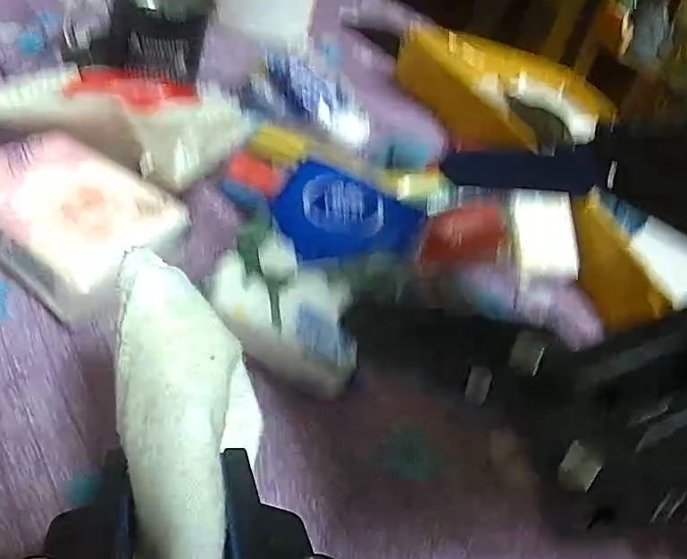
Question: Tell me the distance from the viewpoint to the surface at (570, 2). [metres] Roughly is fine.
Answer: Around 1.94 metres.

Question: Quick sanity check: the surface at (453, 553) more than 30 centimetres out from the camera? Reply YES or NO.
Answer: NO.

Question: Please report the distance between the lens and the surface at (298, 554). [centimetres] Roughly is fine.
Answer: That's 8 centimetres.

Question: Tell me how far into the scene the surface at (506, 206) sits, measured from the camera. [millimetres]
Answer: About 273 millimetres.

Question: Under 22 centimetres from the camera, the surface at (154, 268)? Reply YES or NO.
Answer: YES.

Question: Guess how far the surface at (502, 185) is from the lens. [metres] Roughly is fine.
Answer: Roughly 0.18 metres.

